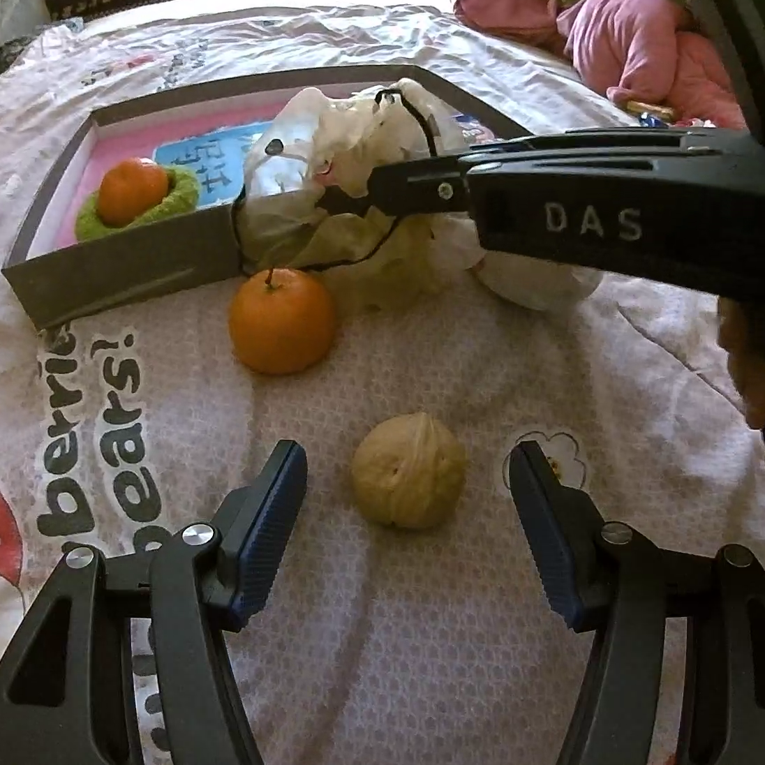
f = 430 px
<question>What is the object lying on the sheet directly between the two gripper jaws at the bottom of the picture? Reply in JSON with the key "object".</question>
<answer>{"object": "walnut"}</answer>
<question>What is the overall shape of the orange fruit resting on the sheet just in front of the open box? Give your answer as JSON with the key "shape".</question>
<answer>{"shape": "round"}</answer>
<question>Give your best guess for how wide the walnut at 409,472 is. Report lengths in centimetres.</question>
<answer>3.3 cm.</answer>
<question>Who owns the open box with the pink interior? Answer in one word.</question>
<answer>Unknown</answer>
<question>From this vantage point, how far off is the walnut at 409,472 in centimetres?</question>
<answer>11.2 cm.</answer>
